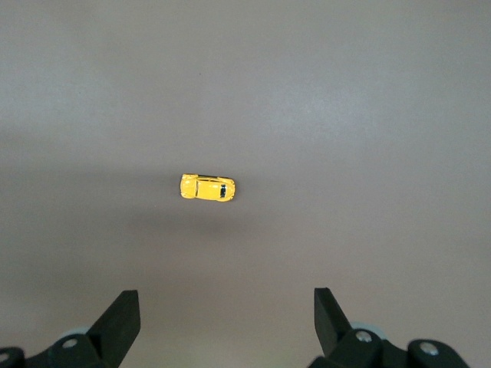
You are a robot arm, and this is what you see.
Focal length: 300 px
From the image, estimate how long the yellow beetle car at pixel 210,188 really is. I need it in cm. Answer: That's around 10.5 centimetres.
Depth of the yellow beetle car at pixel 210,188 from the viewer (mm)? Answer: Looks like 554 millimetres.
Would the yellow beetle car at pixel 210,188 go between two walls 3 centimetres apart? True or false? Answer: false
